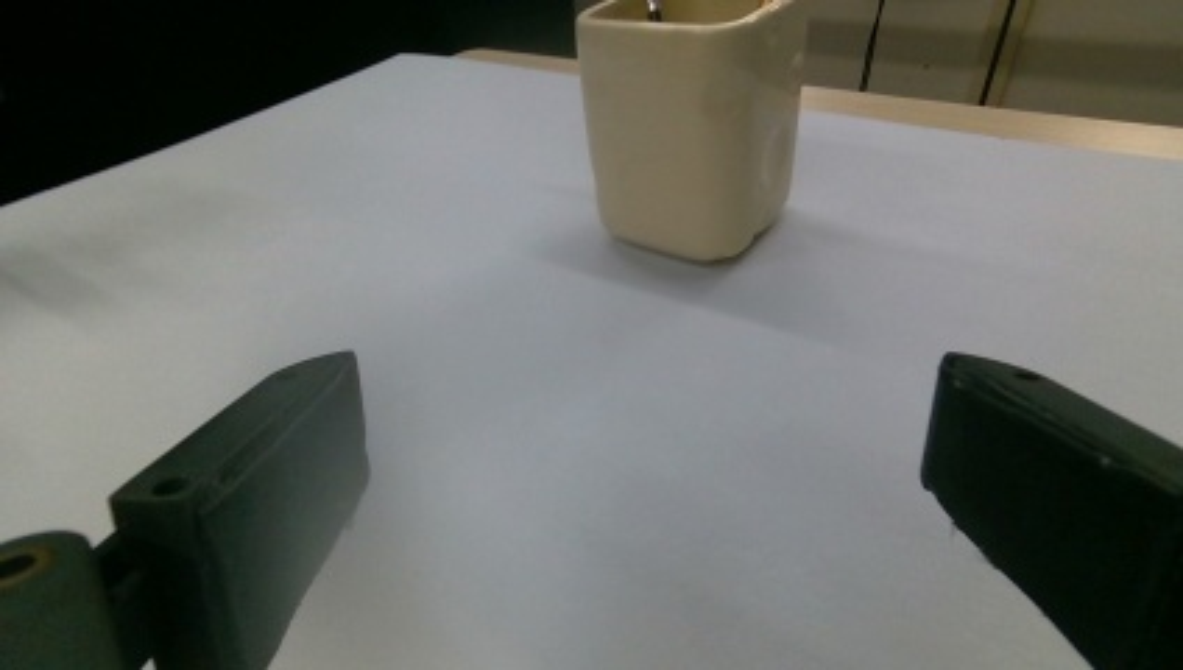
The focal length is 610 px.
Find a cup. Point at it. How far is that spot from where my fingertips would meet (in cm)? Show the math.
Where the fingertips would meet: at (638, 368), depth ≈ 11.2 cm
Cup: at (693, 76), depth ≈ 23.4 cm
Forward = object depth - fingertip depth = 23.4 - 11.2 = 12.2 cm
Right of the fingertips ≈ 3.1 cm
Down from the fingertips ≈ -10.6 cm
Total distance = sqrt(forward^2 + right^2 + down^2) = sqrt(12.2^2 + 3.1^2 + (-10.6)^2) = 16.5 cm
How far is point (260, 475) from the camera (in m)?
0.066
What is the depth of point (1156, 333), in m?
0.229
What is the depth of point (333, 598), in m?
0.186
